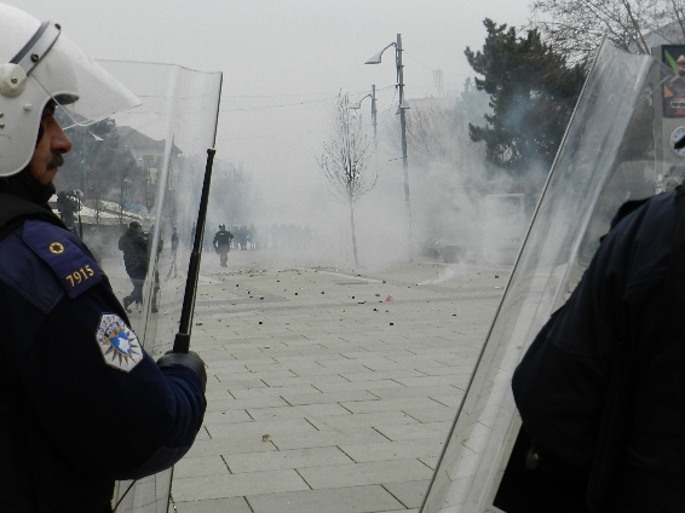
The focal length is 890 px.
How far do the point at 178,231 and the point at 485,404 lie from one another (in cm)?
83

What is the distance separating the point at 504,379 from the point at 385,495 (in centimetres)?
241

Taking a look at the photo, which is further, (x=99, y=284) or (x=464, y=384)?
(x=464, y=384)

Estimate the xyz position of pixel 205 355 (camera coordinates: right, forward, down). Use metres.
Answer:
(-1.36, 8.86, 0.98)

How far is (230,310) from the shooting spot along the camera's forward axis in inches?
533

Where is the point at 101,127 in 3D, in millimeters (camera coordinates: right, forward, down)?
(-554, 2038, -296)

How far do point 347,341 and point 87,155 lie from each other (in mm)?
7588

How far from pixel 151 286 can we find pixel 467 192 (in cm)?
3795

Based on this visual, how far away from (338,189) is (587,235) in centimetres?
3711

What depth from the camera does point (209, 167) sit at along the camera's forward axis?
214cm

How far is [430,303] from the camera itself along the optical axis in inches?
553

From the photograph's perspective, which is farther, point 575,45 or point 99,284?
point 575,45

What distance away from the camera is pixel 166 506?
2271 millimetres

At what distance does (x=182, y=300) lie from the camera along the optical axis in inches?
84.3

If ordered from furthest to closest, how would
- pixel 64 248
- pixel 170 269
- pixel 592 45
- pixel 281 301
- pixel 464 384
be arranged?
1. pixel 592 45
2. pixel 281 301
3. pixel 464 384
4. pixel 170 269
5. pixel 64 248

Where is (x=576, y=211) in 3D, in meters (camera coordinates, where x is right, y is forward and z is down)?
(0.53, 2.01, -0.10)

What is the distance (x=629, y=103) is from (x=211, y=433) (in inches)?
161

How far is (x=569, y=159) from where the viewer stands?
6.88ft

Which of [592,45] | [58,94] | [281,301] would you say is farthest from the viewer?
[592,45]

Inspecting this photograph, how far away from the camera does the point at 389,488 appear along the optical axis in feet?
14.3

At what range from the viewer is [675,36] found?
24.1 m

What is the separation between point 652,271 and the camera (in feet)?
4.90

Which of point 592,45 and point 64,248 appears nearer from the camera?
point 64,248
